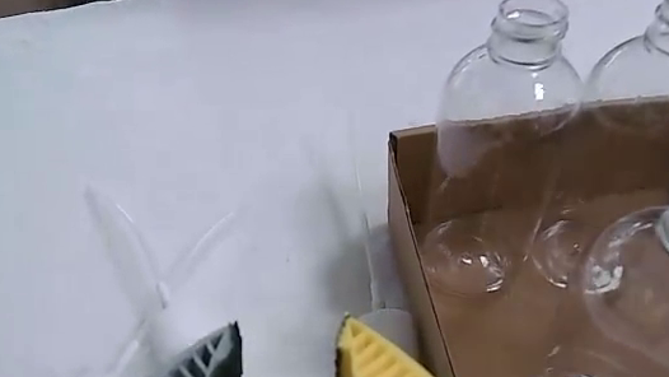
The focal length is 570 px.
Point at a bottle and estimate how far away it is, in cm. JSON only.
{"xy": [511, 92], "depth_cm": 16.6}
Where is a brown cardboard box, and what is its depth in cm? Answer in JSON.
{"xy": [483, 347], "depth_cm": 21.7}
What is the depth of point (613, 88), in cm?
16.9
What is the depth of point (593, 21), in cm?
33.6
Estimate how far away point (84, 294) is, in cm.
25.5
